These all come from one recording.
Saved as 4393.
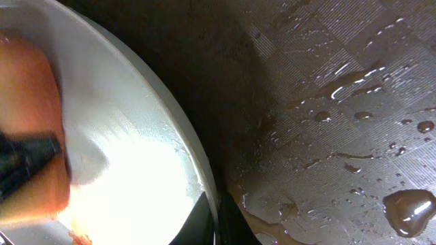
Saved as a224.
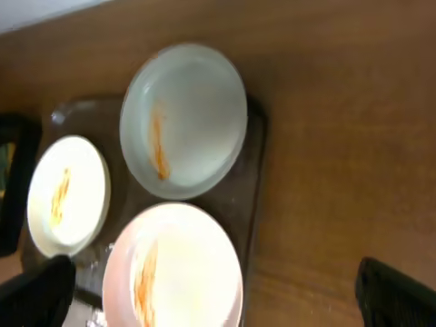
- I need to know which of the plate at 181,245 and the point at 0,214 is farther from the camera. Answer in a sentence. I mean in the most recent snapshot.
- Out of the plate at 181,245 and the point at 0,214, the one further from the camera is the point at 0,214.
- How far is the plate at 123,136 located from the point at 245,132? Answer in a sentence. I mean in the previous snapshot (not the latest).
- Going straight from the plate at 123,136 to the point at 245,132 covers 0.062m.
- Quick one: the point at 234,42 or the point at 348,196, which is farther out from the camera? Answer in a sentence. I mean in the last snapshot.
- Of the point at 348,196 and the point at 234,42, the one sitting further away is the point at 234,42.
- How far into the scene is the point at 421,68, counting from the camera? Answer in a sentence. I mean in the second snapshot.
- The scene depth at the point at 421,68 is 0.276m.
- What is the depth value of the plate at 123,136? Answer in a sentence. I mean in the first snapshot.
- The depth of the plate at 123,136 is 0.108m.
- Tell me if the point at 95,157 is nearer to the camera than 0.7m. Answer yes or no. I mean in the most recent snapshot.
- yes
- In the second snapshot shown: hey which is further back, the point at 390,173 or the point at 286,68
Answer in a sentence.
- Between the point at 390,173 and the point at 286,68, the one lying at greater depth is the point at 286,68.
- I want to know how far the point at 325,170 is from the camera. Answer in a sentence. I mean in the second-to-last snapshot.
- The scene depth at the point at 325,170 is 0.078m.
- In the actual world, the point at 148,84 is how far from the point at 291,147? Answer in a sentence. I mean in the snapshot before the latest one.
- Measured point to point, the point at 148,84 and the point at 291,147 are 0.058m apart.
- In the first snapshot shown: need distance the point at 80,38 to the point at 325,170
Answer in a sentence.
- Between the point at 80,38 and the point at 325,170, the distance is 0.111m.
